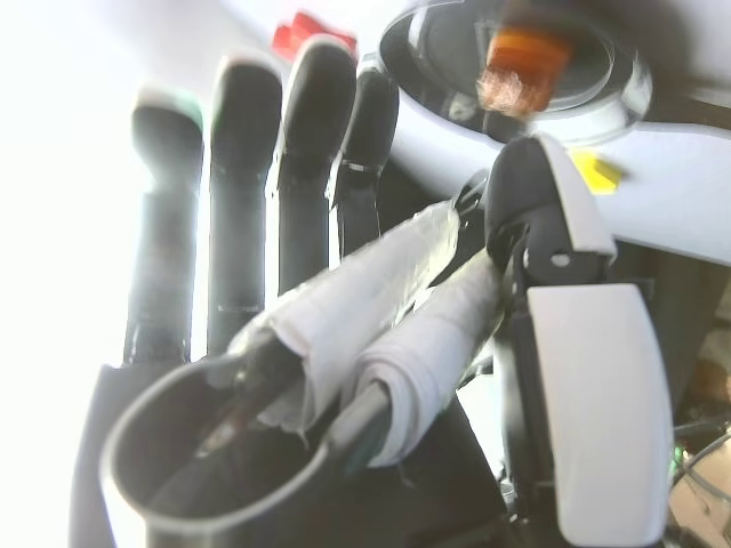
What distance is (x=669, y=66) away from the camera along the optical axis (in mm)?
162

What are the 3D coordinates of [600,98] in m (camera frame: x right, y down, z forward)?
(0.127, -0.107, 0.191)

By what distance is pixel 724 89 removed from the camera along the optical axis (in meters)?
0.161

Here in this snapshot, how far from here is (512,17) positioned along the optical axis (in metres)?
0.157

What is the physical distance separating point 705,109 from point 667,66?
31 millimetres

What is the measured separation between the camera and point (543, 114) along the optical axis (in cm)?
22.3

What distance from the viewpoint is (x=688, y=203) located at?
0.315 m

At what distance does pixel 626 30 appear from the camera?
149mm

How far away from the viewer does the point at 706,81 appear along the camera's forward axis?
16.2 cm

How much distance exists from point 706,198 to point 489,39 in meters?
0.258

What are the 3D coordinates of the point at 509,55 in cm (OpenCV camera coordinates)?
(7.1, -11.9, 17.5)

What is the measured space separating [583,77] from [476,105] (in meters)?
0.070

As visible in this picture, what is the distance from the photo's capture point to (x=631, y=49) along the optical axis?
0.497 ft

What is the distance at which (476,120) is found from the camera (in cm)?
24.8

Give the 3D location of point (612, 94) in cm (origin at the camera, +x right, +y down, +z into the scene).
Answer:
(13.0, -10.6, 18.4)
